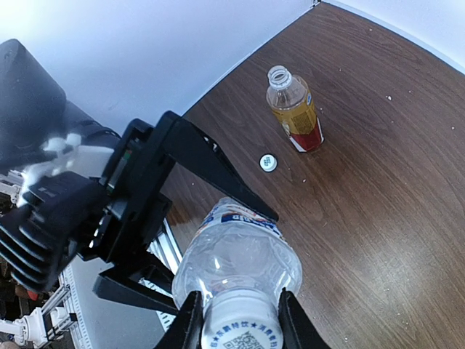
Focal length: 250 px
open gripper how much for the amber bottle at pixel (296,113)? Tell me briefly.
59 mm
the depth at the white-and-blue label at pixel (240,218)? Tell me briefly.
About 130 mm from the camera.
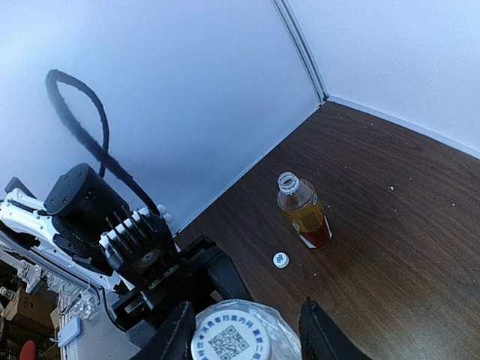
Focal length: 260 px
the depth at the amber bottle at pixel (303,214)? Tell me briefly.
About 395 mm from the camera.
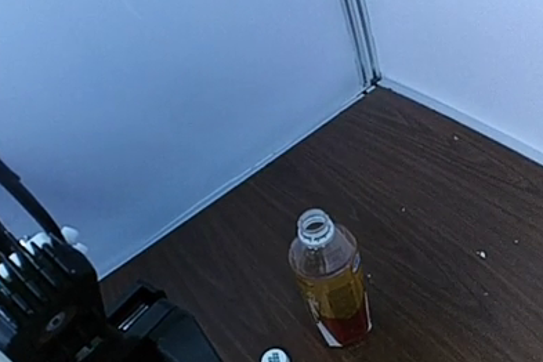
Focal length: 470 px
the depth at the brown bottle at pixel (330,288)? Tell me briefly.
About 407 mm from the camera.
